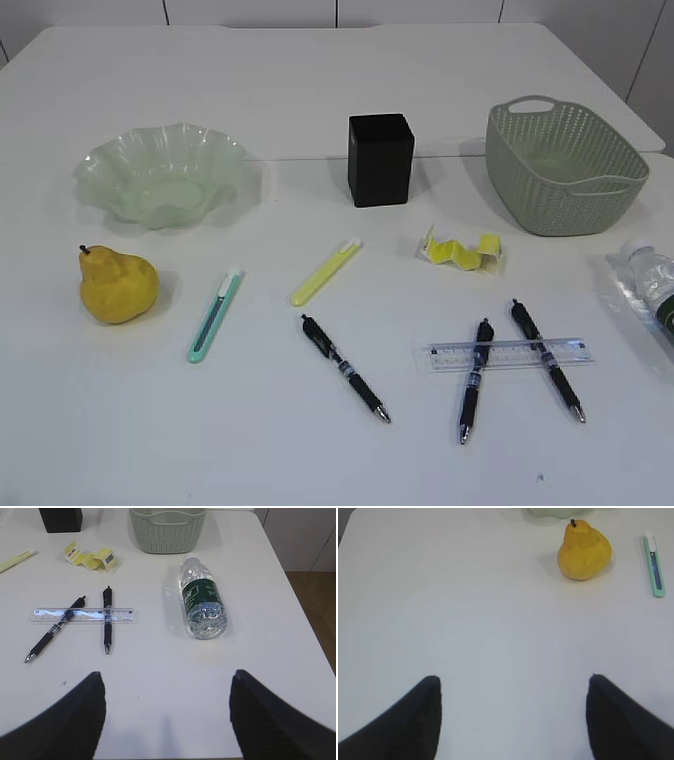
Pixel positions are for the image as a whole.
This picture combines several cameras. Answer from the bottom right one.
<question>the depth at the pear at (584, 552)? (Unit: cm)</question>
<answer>40.8 cm or so.</answer>
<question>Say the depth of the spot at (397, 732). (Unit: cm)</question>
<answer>8.2 cm or so.</answer>
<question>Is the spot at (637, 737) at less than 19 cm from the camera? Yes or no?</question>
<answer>yes</answer>
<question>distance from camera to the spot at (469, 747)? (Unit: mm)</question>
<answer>353 mm, roughly.</answer>
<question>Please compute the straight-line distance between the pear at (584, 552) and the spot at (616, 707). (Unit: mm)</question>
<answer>It comes to 347 mm.</answer>
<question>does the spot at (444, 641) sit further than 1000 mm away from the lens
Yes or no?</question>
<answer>no</answer>
